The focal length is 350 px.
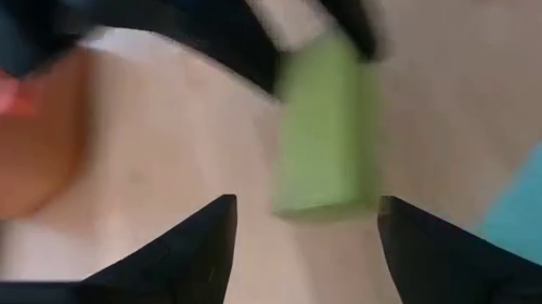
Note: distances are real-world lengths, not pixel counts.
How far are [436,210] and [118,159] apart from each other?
22.2 centimetres

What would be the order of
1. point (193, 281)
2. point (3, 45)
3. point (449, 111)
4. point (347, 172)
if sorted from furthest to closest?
point (449, 111) > point (3, 45) > point (347, 172) > point (193, 281)

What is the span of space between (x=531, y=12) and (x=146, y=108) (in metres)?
0.238

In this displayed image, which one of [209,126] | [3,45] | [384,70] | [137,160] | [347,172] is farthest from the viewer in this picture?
[137,160]

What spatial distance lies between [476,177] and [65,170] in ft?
0.970

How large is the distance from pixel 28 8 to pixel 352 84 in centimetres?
10.6

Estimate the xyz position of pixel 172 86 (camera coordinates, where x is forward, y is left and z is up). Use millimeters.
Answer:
(258, 71, 48)

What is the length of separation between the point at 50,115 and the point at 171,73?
4.19 inches

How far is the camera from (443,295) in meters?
0.074

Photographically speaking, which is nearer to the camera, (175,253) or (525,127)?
(175,253)

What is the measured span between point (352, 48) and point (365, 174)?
4.0 cm

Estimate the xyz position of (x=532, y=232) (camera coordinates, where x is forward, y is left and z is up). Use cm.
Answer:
(10.3, -7.9, -2.4)

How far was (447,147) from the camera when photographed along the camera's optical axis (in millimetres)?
139

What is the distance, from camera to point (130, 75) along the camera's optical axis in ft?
0.977

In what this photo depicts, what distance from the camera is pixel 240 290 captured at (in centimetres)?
17.0

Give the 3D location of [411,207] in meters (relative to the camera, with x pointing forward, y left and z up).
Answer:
(0.090, -0.037, -0.014)

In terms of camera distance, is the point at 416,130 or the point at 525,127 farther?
the point at 416,130

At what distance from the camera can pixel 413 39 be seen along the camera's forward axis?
0.533ft

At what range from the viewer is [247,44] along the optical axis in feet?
0.392

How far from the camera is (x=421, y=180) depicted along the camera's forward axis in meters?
0.140

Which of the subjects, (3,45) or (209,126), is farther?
(209,126)

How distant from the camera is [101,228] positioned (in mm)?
249

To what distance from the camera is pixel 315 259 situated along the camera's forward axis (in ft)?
0.505
